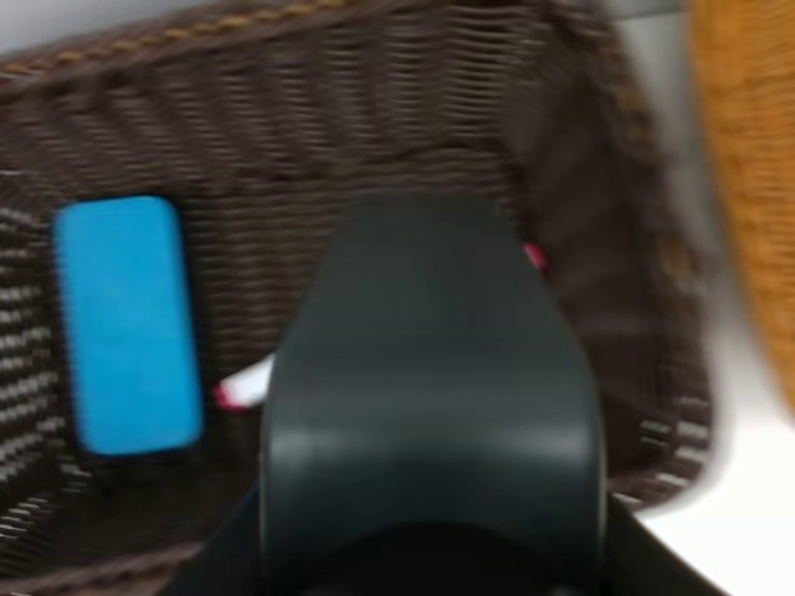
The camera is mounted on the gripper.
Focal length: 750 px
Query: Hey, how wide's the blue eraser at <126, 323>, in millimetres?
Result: 58
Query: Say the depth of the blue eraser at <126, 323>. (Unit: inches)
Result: 13.2
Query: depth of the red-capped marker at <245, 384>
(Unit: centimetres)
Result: 32.9
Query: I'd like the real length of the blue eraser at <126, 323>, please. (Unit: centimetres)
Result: 11.3
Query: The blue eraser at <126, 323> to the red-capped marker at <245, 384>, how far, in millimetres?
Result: 60
